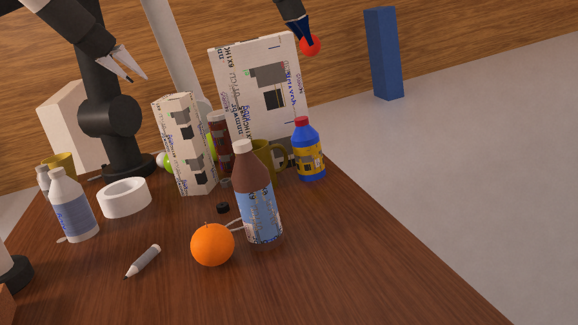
Query: How much farther away does the jar @ (221, 140) sit than the bottle @ (255, 198), in cm?
Result: 34.7 cm
Query: How far is pixel (452, 158) from where the picture was taken, in cm?
Result: 231.0 cm
Query: From the box @ (186, 143), how far is the jar @ (221, 140), in cm?
Result: 11.6 cm
Query: If I drew a straight line from pixel (452, 158) to the bottle @ (255, 198), how long would it be, in cm?
Result: 186.5 cm
Query: Find the real distance, not the image one, between pixel (445, 133) and pixel (498, 164). Report lengths in cm.
Result: 52.5 cm
Query: 50 cm — is the box @ (186, 143) closer than that to the camera?
Result: no
Query: Depth ordering question: pixel (108, 291) in front of pixel (362, 276) relative to the camera?
Result: no
Query: How much farther into the scene does pixel (498, 164) lie than pixel (298, 86), in cm?
Result: 118.4 cm
